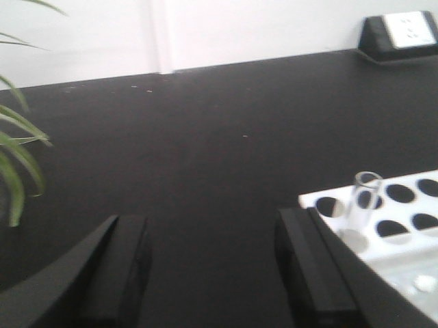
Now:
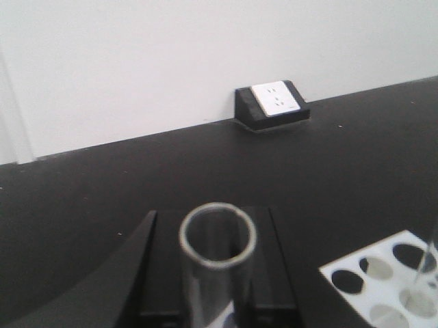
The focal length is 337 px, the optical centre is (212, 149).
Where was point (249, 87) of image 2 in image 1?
[381, 16]
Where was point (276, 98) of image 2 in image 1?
[410, 30]
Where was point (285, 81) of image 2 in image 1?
[423, 12]
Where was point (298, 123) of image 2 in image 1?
[428, 58]
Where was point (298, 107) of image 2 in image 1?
[433, 41]
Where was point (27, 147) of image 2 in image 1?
[168, 60]
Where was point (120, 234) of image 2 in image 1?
[245, 136]
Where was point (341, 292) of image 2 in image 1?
out of view
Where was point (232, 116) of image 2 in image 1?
[355, 46]
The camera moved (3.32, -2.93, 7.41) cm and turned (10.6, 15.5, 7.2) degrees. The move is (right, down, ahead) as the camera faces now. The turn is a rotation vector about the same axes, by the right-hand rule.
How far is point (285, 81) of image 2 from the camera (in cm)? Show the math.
Same point in image 1: (423, 12)
Lens distortion: small
Without the rotation = (423, 12) rotated by (-10.6, -15.5, -7.2) degrees = (293, 75)
Shift in x = 293 − 285 = 8 px, too small to triangulate
Depth ≈ 78.3 cm
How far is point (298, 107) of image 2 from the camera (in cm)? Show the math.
Same point in image 1: (433, 41)
Lens distortion: small
Without the rotation = (433, 41) rotated by (-10.6, -15.5, -7.2) degrees = (305, 98)
Shift in y = 98 − 107 = -9 px, too small to triangulate
Depth ≈ 74.3 cm
